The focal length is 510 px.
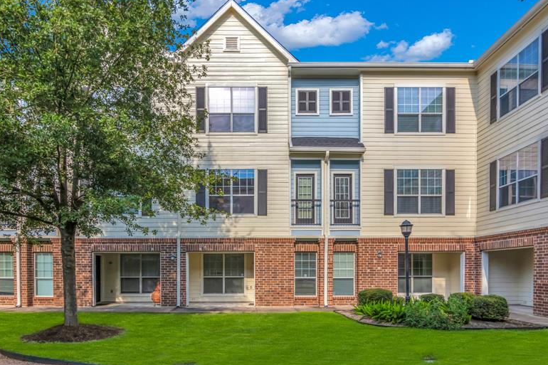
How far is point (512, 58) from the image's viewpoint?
16.5 m

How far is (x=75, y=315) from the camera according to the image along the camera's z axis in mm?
12039

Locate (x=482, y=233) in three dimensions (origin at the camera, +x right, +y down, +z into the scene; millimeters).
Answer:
(7221, 1759, 18078)

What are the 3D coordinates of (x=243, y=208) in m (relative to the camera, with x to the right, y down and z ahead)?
(-1.08, 0.93, 18.16)

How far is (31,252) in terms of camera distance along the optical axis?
1836cm

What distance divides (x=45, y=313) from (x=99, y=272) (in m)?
3.24

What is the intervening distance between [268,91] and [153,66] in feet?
22.0

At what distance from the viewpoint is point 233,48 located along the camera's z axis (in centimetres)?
1818

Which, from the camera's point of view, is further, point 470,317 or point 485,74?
point 485,74

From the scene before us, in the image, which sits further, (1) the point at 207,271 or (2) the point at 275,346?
(1) the point at 207,271

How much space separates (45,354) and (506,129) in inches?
575

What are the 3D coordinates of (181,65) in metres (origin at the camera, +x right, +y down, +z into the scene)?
(-2.38, -2.99, 12.90)

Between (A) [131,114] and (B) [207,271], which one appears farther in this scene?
(B) [207,271]

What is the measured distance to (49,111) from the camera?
10558mm

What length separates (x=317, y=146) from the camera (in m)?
18.0

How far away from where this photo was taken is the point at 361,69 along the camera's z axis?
1827cm

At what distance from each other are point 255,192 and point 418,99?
6803mm

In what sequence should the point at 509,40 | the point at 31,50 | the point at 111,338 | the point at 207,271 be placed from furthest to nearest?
the point at 207,271
the point at 509,40
the point at 111,338
the point at 31,50

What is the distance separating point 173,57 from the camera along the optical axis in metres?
13.2

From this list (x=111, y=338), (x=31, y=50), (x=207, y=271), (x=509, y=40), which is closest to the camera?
(x=31, y=50)

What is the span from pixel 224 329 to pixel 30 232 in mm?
5727

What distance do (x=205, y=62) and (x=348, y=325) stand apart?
1022cm

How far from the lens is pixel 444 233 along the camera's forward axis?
730 inches
